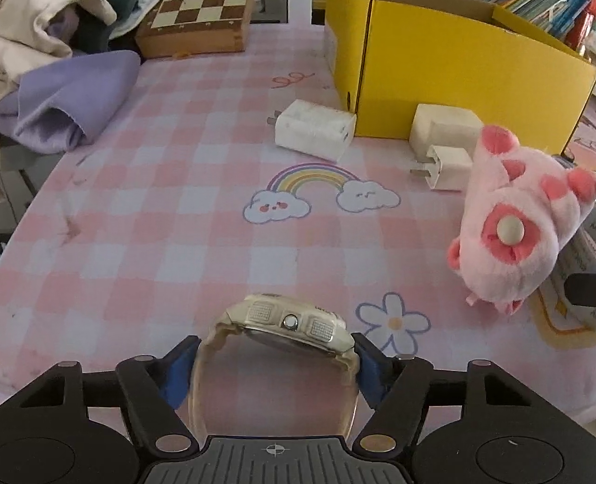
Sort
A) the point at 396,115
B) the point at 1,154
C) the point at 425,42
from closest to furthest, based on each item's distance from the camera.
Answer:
the point at 425,42, the point at 396,115, the point at 1,154

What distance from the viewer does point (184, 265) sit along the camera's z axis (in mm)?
192

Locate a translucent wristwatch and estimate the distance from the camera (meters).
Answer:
[282, 332], 0.119 meters

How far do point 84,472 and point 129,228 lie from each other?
18.7 cm

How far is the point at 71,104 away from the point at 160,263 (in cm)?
18.8

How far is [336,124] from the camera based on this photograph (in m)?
0.244

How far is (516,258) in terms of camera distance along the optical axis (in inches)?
5.62

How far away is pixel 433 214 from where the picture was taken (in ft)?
0.743

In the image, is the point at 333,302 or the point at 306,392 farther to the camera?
the point at 333,302

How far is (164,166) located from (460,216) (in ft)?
0.725

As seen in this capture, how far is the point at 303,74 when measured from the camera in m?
0.362

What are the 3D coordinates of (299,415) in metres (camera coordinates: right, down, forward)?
(0.001, 0.077, 0.142)

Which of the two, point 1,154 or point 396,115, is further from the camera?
point 1,154

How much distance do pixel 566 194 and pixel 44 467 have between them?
0.743ft

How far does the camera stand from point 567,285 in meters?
0.166

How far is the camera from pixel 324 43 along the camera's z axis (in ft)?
1.319

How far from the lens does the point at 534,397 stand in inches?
2.64

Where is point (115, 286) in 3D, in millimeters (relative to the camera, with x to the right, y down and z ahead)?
(-105, 25, 180)
